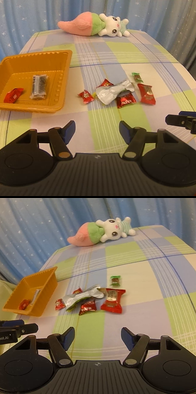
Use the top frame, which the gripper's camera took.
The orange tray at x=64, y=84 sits 233 mm from the camera.
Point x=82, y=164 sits 51 mm from the camera.
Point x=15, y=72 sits 326 mm from the camera.
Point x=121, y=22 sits 516 mm from the camera.
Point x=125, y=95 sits 294 mm from the camera.
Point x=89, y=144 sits 224 mm from the camera.
